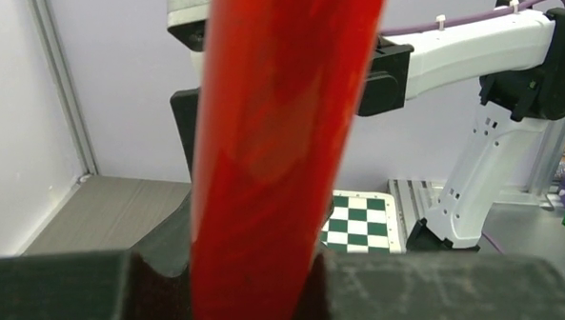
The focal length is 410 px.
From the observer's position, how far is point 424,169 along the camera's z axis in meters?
0.927

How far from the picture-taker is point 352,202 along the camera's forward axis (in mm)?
889

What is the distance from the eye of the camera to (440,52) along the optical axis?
1.274 feet

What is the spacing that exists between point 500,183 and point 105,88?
786mm

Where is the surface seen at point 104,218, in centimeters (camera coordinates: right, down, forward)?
(-38.2, 12.5, 85.8)

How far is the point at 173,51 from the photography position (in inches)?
32.71

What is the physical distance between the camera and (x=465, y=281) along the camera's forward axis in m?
0.035

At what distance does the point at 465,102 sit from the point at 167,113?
2.044 ft

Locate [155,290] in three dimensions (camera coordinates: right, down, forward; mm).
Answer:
(-13, 14, 42)

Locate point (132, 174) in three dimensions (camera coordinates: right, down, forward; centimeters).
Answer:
(-38.1, 3.8, 102.1)

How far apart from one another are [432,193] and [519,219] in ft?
0.541

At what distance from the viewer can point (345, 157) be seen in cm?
92.8

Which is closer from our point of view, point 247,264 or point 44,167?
point 247,264

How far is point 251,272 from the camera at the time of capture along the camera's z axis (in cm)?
6.3

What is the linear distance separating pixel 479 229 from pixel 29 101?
84.5 cm

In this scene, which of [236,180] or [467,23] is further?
[467,23]

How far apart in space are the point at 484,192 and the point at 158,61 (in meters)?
0.649

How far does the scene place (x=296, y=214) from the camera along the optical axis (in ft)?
0.197

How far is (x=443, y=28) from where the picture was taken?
0.409 m

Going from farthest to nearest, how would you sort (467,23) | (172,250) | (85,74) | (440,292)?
(85,74) > (467,23) > (172,250) > (440,292)

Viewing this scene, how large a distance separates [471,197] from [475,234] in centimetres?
6.1

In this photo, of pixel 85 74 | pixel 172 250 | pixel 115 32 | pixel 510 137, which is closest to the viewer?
pixel 172 250

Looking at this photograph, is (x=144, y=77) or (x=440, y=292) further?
(x=144, y=77)
